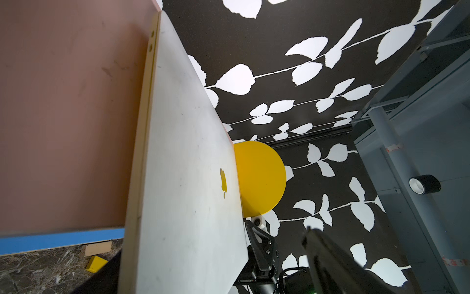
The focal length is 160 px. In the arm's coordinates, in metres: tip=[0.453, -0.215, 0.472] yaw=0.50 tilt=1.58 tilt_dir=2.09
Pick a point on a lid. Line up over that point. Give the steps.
Lid: at (262, 179)
Going straight down, the gripper lands at: (187, 245)
Gap right in the picture ≈ 0.214 m
Gap up in the picture ≈ 0.310 m
Picture right, in the arm's axes = (cos(yaw), sin(yaw)) = (cos(0.50), sin(0.50)) = (0.878, 0.479)
Picture up, in the arm's axes = (-sin(yaw), cos(yaw)) = (-0.479, 0.878)
Move = gap right * picture right + gap up * picture up = 0.214 * (0.878, 0.479) + 0.310 * (-0.479, 0.878) = (0.039, 0.375) m
New position = tip + move = (0.453, -0.215) + (0.039, 0.375) = (0.492, 0.160) m
Length of the move = sqrt(0.039^2 + 0.375^2) = 0.377 m
Lined up already (within 0.02 m)? 0.377 >= 0.02, so no
